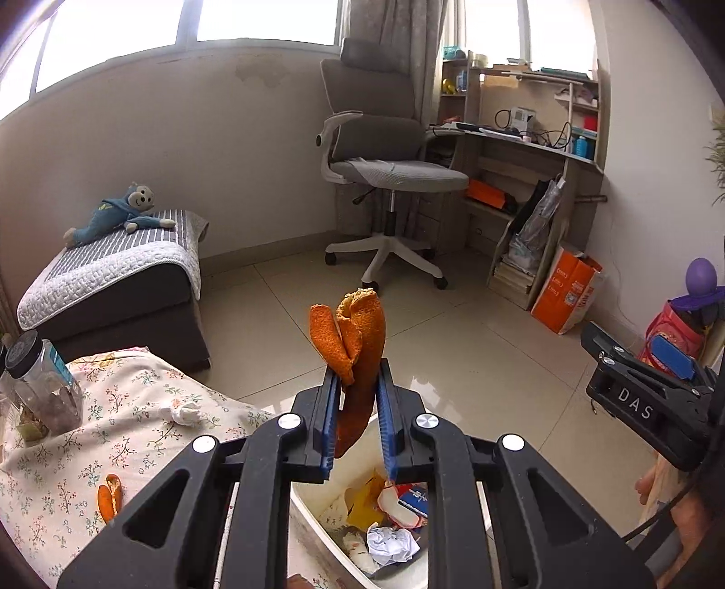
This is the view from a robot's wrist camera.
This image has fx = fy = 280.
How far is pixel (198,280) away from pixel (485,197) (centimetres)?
135.7 cm
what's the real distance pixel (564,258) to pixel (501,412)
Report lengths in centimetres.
66.3 cm
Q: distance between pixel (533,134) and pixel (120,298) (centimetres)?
166.6 cm
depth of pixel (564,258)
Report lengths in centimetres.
86.9 cm
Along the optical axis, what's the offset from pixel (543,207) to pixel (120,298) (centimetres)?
-38.2 cm
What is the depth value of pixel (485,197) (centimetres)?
129.0 cm
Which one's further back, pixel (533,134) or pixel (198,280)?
Pixel (533,134)
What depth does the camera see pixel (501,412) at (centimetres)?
65.6 cm
